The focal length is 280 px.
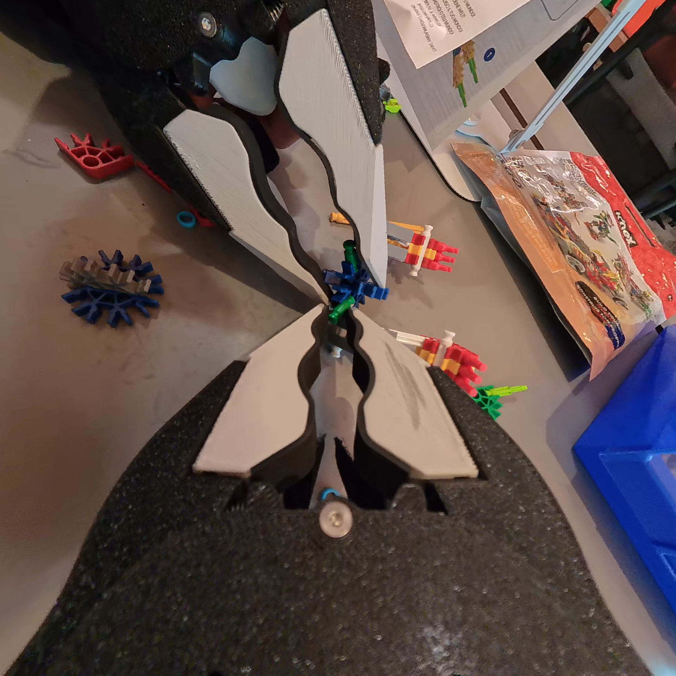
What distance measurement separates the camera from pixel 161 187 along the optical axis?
164mm

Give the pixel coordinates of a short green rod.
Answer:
[342,307]

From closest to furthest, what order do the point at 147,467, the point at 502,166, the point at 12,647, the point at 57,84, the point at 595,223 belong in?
the point at 147,467 → the point at 12,647 → the point at 57,84 → the point at 502,166 → the point at 595,223

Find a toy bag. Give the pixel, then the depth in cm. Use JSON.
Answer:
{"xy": [570, 233], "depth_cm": 31.6}

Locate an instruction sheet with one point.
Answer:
[457,54]

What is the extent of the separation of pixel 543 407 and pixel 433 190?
207 mm

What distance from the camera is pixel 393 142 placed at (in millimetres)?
261

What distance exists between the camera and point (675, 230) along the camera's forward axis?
2.653 meters

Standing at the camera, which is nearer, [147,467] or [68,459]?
[147,467]

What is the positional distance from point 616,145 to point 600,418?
1.307 meters

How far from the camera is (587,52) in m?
0.215

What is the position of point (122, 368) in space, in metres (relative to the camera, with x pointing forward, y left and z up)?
(0.129, 0.098, -0.014)

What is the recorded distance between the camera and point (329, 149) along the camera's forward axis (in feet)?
0.355

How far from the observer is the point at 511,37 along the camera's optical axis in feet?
0.600

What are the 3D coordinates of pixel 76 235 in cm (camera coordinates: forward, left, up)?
(14.0, 12.9, 5.1)

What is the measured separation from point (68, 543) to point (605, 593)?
304 mm

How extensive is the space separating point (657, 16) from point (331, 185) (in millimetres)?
1494

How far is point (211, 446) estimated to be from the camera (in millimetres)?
68

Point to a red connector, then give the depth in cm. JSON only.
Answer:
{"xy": [95, 157], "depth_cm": 14.9}

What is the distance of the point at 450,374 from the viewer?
0.143 m

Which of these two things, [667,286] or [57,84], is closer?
[57,84]
